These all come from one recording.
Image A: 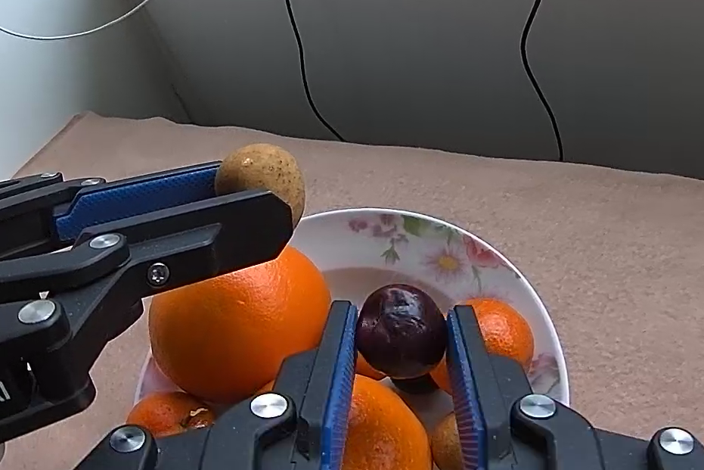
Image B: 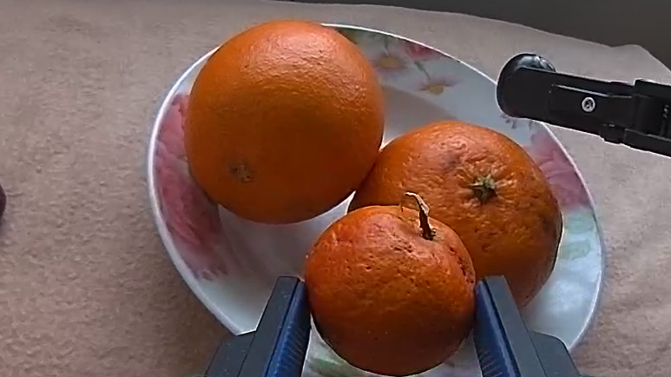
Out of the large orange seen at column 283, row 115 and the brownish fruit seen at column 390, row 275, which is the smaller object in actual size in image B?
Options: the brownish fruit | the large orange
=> the brownish fruit
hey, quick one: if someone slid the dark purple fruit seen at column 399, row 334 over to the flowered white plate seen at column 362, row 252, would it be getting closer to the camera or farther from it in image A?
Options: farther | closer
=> farther
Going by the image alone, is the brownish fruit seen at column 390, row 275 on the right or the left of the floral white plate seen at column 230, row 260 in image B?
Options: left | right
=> right
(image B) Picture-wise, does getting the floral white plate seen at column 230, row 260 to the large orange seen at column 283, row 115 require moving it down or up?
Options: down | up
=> up
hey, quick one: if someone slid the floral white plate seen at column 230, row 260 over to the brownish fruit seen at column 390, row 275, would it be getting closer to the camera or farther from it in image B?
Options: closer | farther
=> closer
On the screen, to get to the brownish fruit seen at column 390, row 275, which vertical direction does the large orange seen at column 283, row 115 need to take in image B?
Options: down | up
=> down
